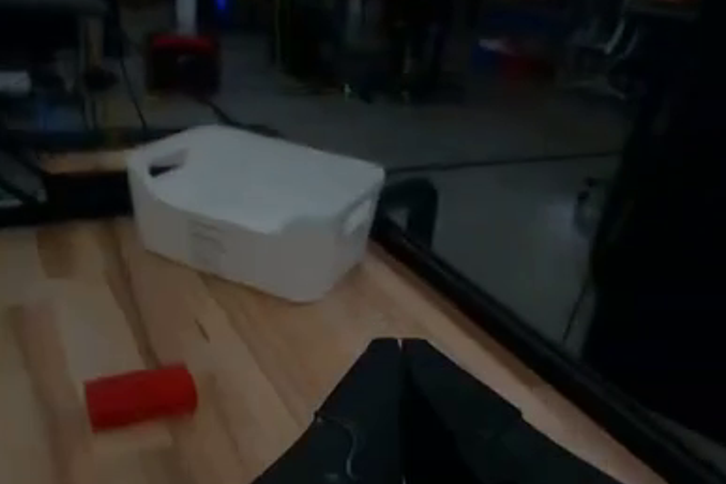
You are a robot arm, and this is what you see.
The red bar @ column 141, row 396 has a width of 2.9 centimetres.
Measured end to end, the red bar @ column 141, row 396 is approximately 6.1 centimetres.
